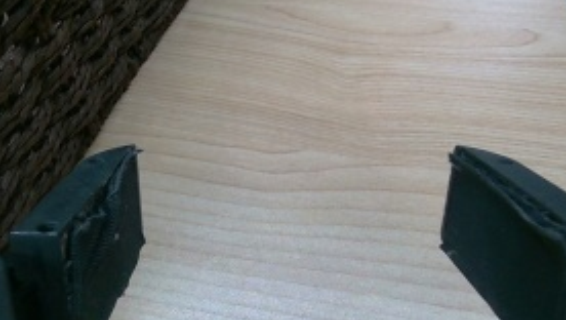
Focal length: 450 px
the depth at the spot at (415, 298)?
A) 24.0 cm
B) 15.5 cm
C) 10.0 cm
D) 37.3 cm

B

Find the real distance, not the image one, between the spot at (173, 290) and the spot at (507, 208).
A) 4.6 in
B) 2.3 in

A

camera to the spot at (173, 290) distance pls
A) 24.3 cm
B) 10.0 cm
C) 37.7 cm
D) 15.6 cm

D

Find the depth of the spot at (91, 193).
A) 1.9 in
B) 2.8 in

B

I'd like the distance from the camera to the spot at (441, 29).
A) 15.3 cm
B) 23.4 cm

B

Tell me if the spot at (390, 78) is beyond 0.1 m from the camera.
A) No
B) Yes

B

